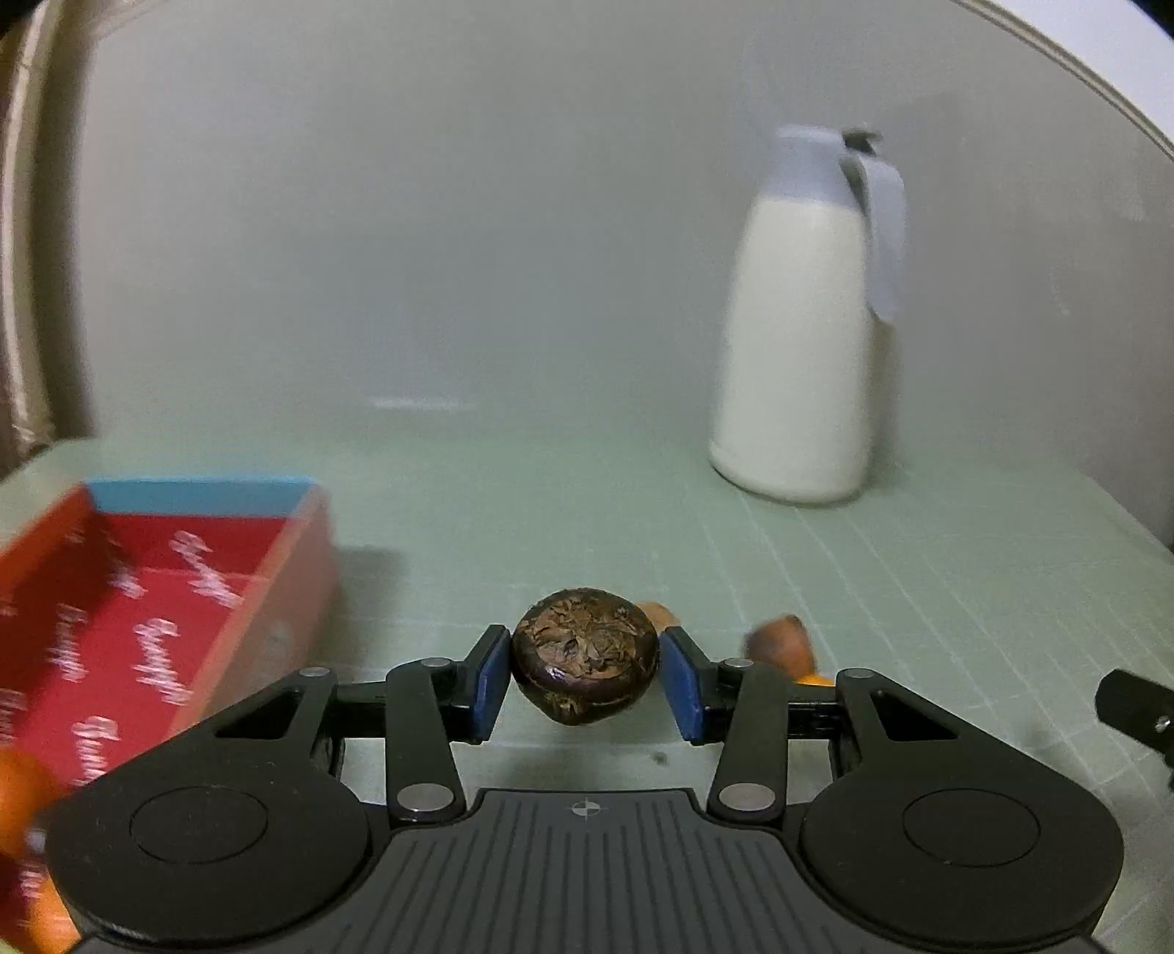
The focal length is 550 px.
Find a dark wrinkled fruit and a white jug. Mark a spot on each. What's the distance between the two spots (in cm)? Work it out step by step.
Dark wrinkled fruit: at (585, 650), depth ≈ 12.8 cm
White jug: at (821, 249), depth ≈ 29.5 cm
Offset in the image plane ≈ 24.5 cm
Depth offset = 29.5 − 12.8 = 16.7 cm
Straight-line distance = √(offset in the image plane² + depth offset²) = √(24.5² + 16.7²) = 29.7 cm
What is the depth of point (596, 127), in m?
0.375
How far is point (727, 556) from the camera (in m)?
0.310
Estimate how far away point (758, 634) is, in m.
0.212
